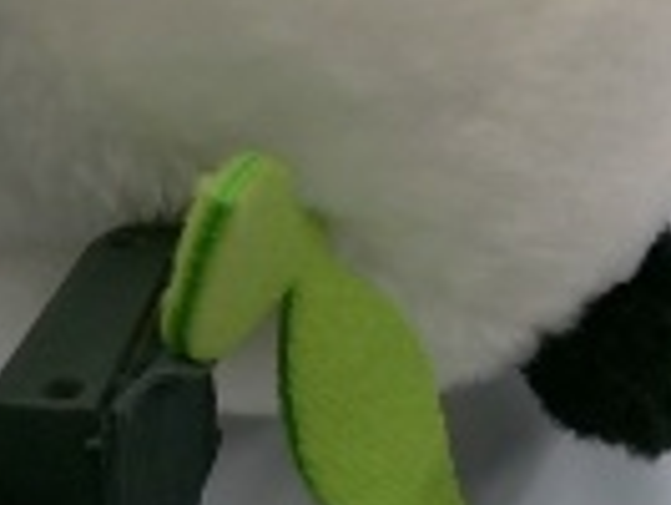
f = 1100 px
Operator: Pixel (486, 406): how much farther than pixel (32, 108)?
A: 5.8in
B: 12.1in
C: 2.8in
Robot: C
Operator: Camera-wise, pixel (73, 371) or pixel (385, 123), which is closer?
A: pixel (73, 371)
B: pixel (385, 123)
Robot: A
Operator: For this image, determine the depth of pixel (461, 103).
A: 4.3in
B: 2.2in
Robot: A
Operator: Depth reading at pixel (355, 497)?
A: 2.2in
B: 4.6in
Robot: B
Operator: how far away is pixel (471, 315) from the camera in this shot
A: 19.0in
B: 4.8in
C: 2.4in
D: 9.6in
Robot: B
